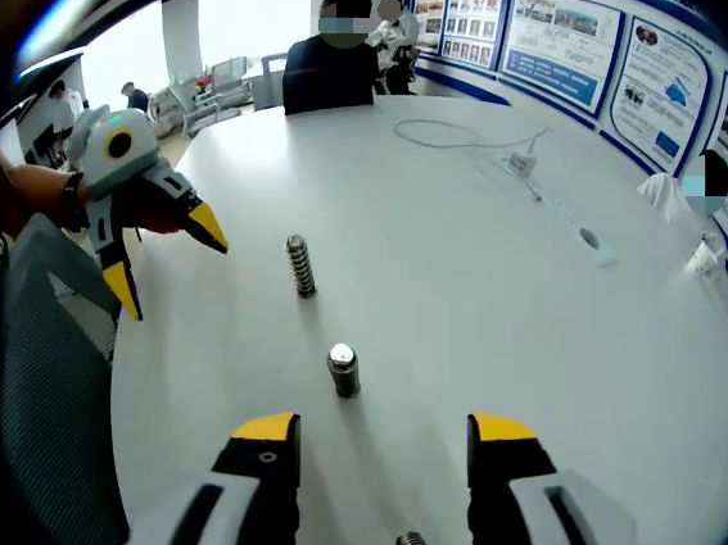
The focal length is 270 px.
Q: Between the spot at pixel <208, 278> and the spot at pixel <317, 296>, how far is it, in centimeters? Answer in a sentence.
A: Measured point to point, the spot at pixel <317, 296> and the spot at pixel <208, 278> are 11.6 cm apart.
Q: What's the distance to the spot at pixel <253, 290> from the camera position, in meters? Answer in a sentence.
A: The distance from the camera to the spot at pixel <253, 290> is 0.225 m.
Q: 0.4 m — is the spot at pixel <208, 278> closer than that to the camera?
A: Yes
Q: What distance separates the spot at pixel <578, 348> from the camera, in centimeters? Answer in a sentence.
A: The spot at pixel <578, 348> sits 18.2 cm from the camera.
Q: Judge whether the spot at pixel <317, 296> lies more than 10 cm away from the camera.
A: Yes
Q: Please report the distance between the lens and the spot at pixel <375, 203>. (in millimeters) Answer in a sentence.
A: In this image, the depth of the spot at pixel <375, 203> is roughly 305 mm.
